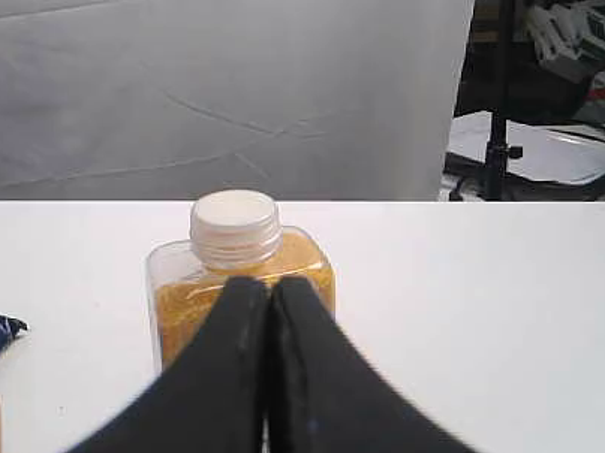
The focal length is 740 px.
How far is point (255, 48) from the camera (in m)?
1.030
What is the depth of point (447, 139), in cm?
106.5
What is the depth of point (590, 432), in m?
0.413
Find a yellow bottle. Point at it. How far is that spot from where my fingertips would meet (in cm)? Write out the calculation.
Where the fingertips would meet: pixel (267, 368), depth ≈ 12.0 cm
Yellow bottle: pixel (237, 235), depth ≈ 32.4 cm
Forward = object depth - fingertip depth = 32.4 - 12.0 = 20.4 cm
Right of the fingertips ≈ -1.0 cm
Down from the fingertips ≈ -0.1 cm
Total distance = sqrt(forward^2 + right^2 + down^2) = sqrt(20.4^2 + (-1.0)^2 + (-0.1)^2) = 20.4 cm
